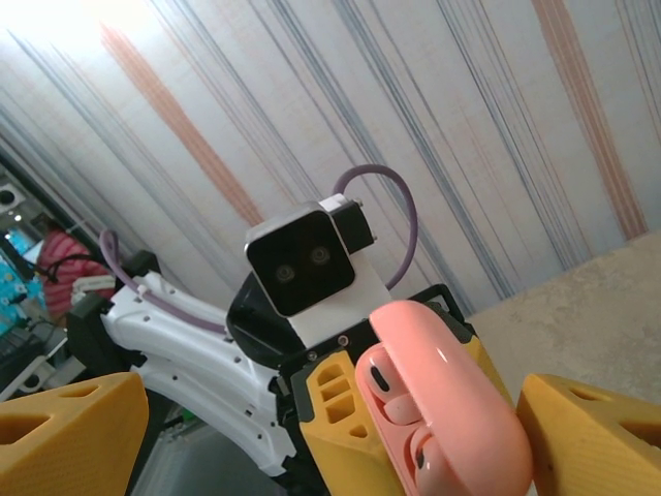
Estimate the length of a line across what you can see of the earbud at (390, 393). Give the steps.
Actual size ≈ 2.0 cm
Edge pixels: (371, 356), (407, 424)
Size in the image = √((407 − 371)² + (424 − 356)²) = 77 px
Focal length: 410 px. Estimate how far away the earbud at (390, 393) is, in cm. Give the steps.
Distance = focal length × actual size ÷ size in the image = 410 × 2.0 ÷ 77 = 10.6 cm
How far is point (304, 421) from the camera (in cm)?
13.9
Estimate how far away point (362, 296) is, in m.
0.200
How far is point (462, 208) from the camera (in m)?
0.668
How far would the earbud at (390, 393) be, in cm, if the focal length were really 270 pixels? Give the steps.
Distance = focal length × actual size ÷ size in the image = 270 × 2.0 ÷ 77 = 7.0 cm
